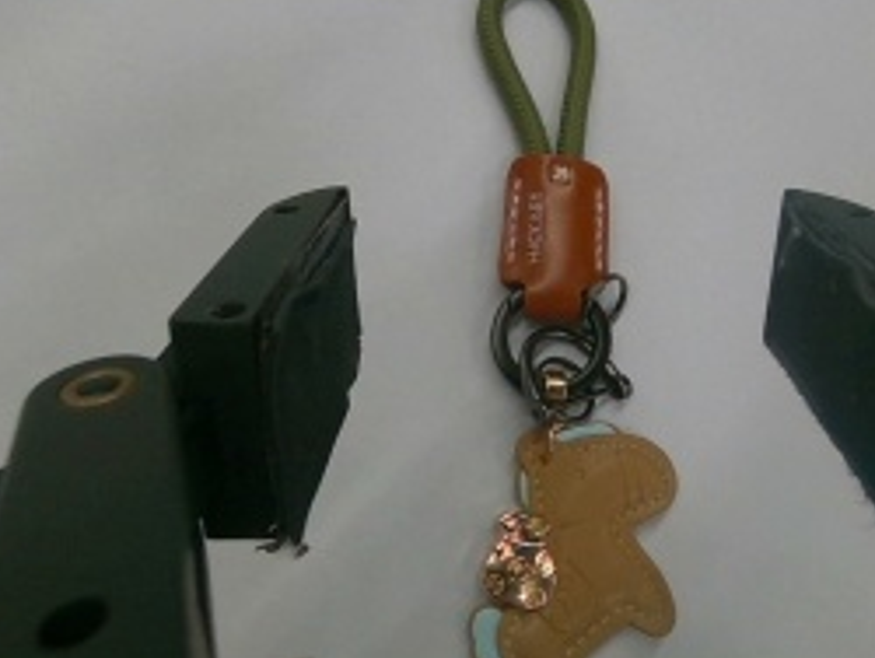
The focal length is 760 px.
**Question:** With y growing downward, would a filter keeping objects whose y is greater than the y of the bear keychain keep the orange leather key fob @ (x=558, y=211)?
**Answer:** no

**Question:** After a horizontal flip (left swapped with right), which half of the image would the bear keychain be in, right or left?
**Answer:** left

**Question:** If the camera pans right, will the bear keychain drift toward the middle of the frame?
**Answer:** yes

